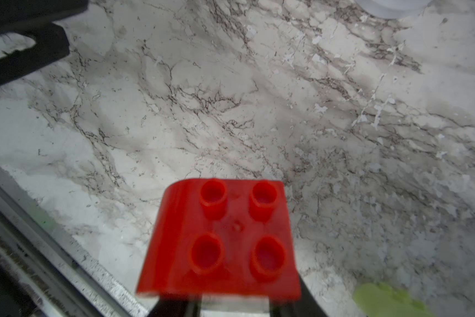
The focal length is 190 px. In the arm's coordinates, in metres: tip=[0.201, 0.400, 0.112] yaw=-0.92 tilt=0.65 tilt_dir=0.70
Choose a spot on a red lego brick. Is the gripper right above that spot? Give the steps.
Red lego brick: at (220, 241)
Spot straight below the gripper: (231, 256)
Offset right in the image ~ -0.002 m
Offset up in the image ~ 0.017 m
Image right, in the arm's axes = (cos(yaw), sin(yaw)) = (cos(-0.92), sin(-0.92)) = (0.606, -0.796)
Image up, in the arm's axes = (-sin(yaw), cos(yaw)) = (0.796, 0.606)
Move = offset right * image right + offset up * image up = -0.002 * (0.606, -0.796) + 0.017 * (0.796, 0.606) = (0.012, 0.012) m
New position = tip + move = (0.201, 0.400) + (0.012, 0.012) = (0.213, 0.412) m
Length of the move = sqrt(0.012**2 + 0.012**2) = 0.017 m
Lined up (within 0.02 m)? 0.017 < 0.02, so yes
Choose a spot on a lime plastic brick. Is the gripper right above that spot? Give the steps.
Lime plastic brick: at (387, 300)
Spot straight below the gripper: (231, 256)
Offset right in the image ~ 0.131 m
Offset up in the image ~ -0.054 m
Image right, in the arm's axes = (cos(yaw), sin(yaw)) = (cos(-0.92), sin(-0.92)) = (0.606, -0.796)
Image up, in the arm's axes = (-sin(yaw), cos(yaw)) = (0.796, 0.606)
Move = offset right * image right + offset up * image up = 0.131 * (0.606, -0.796) + (-0.054) * (0.796, 0.606) = (0.036, -0.137) m
New position = tip + move = (0.201, 0.400) + (0.036, -0.137) = (0.237, 0.263) m
Length of the move = sqrt(0.036**2 + (-0.137)**2) = 0.142 m
Lined up (within 0.02 m)? 0.142 >= 0.02, so no
